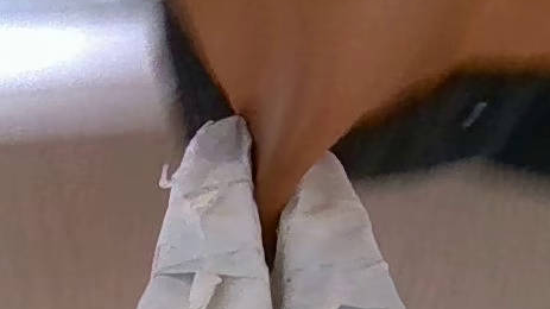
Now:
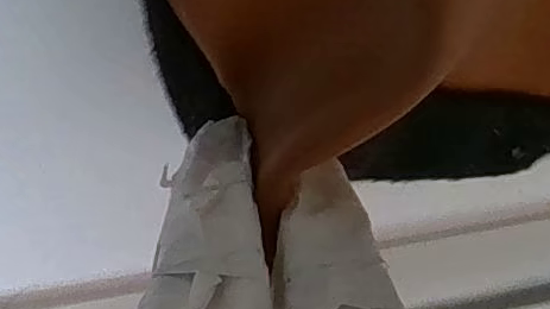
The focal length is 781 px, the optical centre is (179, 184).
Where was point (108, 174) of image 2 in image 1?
out of view
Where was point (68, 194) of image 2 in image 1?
out of view
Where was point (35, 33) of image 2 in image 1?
out of view
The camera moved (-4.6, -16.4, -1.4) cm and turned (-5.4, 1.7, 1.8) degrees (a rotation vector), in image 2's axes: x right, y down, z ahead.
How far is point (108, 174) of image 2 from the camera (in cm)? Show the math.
In image 1: out of view, so can't triangulate
Depth by eye ≈ 21.1 cm
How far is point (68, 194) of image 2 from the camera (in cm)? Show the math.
In image 1: out of view, so can't triangulate
Depth by eye ≈ 21.0 cm
